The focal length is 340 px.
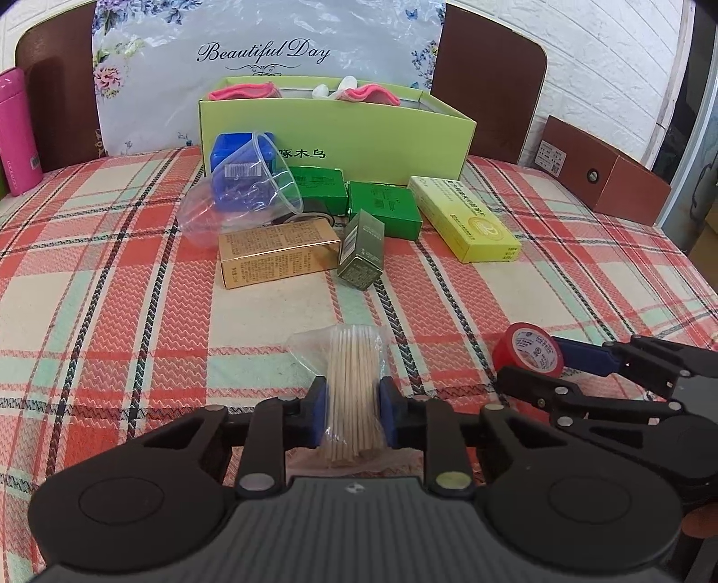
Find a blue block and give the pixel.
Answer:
(239,156)

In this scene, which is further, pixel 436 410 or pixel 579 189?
pixel 579 189

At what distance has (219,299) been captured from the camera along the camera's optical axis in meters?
0.204

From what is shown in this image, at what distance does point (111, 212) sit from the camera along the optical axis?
251mm

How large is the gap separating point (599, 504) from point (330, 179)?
0.306m

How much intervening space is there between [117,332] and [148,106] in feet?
1.167

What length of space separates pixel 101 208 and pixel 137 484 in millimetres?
320

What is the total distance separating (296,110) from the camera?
0.264m

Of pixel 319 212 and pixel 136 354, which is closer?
pixel 136 354

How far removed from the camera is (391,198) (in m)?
0.284

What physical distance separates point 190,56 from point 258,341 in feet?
1.291

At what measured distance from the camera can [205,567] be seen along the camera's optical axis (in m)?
0.035

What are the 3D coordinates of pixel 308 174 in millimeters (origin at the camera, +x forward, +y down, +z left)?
(298, -122, 43)

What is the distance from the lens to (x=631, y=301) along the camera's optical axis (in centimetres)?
29.0

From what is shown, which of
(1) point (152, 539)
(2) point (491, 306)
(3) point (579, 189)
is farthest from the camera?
(3) point (579, 189)

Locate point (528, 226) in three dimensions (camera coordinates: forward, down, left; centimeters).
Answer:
(35.3, -9.2, -20.9)

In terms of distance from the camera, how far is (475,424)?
9.4cm

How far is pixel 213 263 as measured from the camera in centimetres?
22.6

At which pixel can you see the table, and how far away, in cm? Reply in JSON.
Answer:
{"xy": [111, 286], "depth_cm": 19.4}

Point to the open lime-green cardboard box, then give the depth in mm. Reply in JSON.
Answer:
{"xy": [335, 133], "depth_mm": 290}
